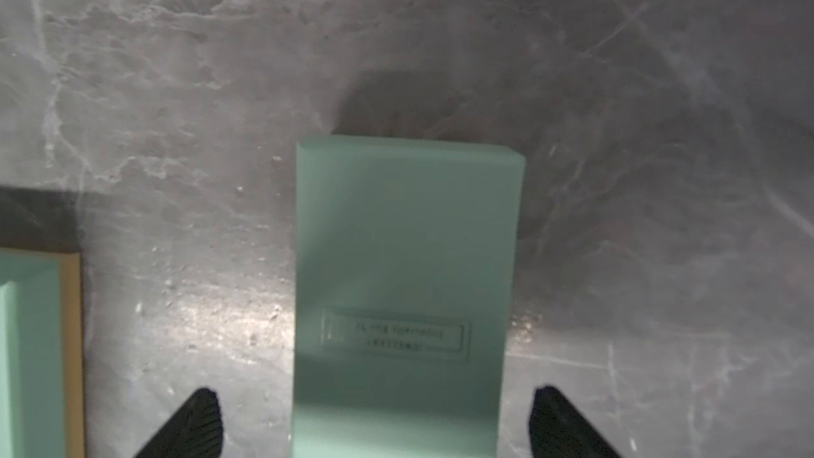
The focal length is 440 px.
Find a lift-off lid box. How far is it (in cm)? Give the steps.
Location: (400, 311)
Endpoints: (295, 306), (508, 326)
Span in pixels = √((508 − 295)² + (326 − 306)²) = 214 px
Real span ≈ 4.8 cm
Depth = focal length × real span ÷ span in pixels = 440 × 4.8 ÷ 214 = 9.9 cm
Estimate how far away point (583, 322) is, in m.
0.13
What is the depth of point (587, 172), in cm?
12.1
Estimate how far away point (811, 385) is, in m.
0.12
